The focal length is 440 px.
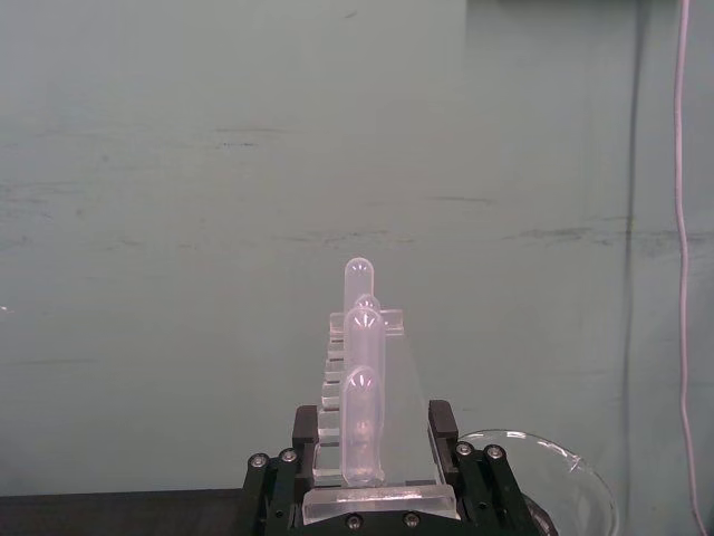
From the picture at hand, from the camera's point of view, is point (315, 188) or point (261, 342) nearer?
point (315, 188)

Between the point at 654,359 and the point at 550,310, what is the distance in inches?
8.20

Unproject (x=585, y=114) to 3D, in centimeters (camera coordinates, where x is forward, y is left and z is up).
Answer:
(56.4, -29.8, 20.0)

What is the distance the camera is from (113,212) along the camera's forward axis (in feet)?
1.87

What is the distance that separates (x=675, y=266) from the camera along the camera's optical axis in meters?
0.64

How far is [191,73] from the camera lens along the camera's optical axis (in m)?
0.52

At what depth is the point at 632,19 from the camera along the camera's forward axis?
53.4 centimetres

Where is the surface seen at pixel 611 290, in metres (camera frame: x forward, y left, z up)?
(0.650, -0.383, -0.033)

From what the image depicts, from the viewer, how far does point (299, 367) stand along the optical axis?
665 mm

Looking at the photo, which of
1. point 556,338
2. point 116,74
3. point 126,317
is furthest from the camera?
point 556,338

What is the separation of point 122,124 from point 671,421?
953mm

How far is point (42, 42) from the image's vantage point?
500 millimetres

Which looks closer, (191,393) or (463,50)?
(463,50)

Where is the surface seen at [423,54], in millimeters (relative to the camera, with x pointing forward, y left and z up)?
(530, -83, 260)

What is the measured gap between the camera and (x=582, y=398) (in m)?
0.71

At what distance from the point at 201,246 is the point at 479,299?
39.6 centimetres

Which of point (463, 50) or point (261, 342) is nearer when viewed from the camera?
point (463, 50)

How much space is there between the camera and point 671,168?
59.5 cm

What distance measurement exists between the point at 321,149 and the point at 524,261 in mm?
323

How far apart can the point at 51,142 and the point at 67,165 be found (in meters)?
0.03

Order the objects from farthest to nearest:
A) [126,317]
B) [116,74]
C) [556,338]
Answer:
[556,338]
[126,317]
[116,74]

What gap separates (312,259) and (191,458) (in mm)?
407

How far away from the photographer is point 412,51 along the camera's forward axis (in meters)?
0.53
